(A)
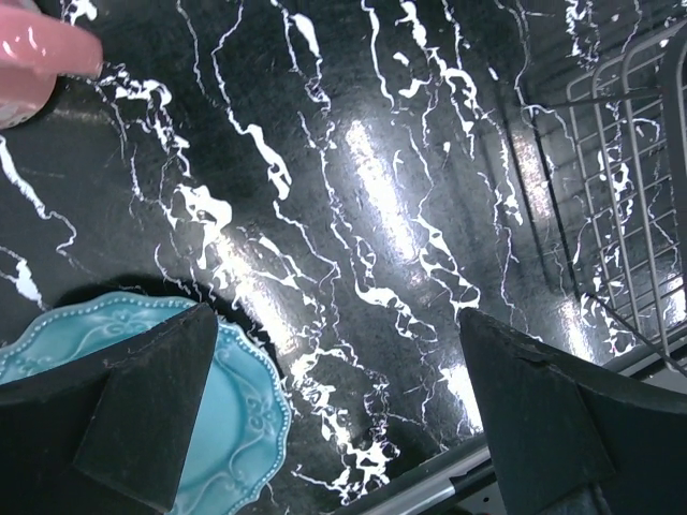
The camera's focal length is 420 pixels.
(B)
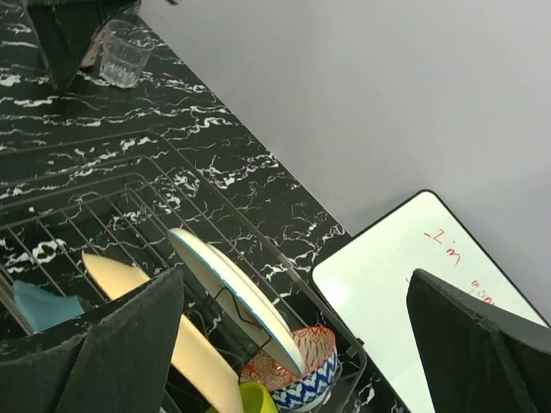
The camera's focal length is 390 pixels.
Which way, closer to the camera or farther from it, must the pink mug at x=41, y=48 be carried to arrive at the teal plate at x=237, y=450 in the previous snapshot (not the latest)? Farther.
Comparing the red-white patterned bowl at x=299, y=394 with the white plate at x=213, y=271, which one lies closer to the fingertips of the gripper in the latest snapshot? The white plate.
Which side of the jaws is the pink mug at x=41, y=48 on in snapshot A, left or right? Left.
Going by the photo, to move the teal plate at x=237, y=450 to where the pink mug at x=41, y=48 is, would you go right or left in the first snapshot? Left.
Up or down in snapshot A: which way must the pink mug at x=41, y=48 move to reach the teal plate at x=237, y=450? Down.
